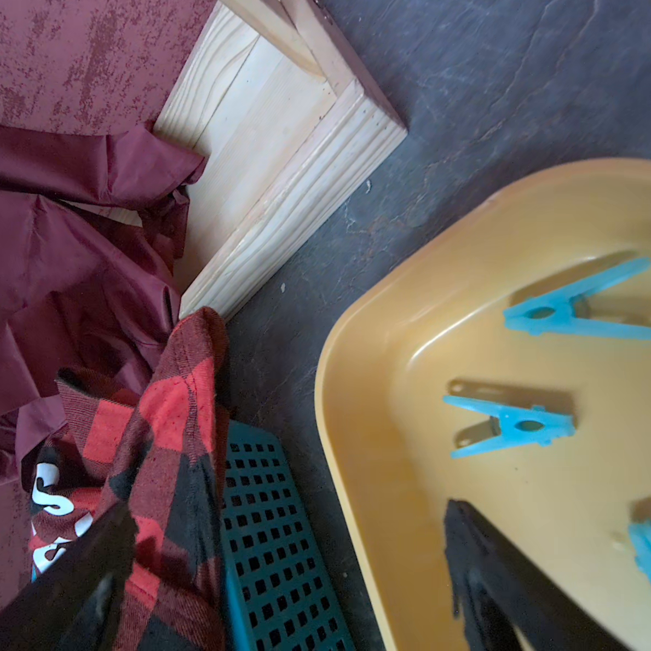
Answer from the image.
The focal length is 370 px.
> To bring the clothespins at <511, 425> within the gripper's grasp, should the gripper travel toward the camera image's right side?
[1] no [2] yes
[2]
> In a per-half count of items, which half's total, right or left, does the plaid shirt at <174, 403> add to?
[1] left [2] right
[1]
